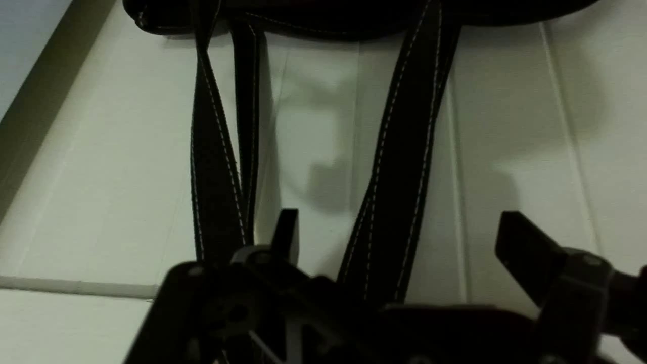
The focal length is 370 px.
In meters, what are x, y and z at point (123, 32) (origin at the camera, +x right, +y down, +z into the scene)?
(-0.262, -0.195, 0.478)

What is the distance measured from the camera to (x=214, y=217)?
0.234 metres

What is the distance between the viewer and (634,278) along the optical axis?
4.51 inches

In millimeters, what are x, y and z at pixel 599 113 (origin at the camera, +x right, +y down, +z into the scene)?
(213, -55, 290)

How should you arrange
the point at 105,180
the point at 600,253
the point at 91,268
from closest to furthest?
the point at 600,253
the point at 91,268
the point at 105,180

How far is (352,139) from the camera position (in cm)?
33.5

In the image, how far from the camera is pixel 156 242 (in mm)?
330

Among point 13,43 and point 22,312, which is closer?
point 22,312

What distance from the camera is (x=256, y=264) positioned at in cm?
11.2

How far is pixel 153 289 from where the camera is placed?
1.015 ft

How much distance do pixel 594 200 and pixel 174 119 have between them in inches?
14.96

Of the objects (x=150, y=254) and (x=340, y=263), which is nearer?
(x=340, y=263)

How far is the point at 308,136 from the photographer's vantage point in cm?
34.6

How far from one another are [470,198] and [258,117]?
202mm

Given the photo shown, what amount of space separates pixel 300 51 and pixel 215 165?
198 mm

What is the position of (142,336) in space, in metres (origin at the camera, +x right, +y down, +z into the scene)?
(-0.041, 0.034, 0.083)

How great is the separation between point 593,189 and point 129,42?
515mm

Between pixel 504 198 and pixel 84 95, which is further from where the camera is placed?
pixel 84 95

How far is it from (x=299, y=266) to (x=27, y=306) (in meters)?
0.238

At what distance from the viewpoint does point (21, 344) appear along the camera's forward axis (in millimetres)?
303

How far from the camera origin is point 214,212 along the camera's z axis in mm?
235

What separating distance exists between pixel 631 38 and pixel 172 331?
39.8 centimetres

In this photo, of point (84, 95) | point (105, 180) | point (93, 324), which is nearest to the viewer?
point (93, 324)
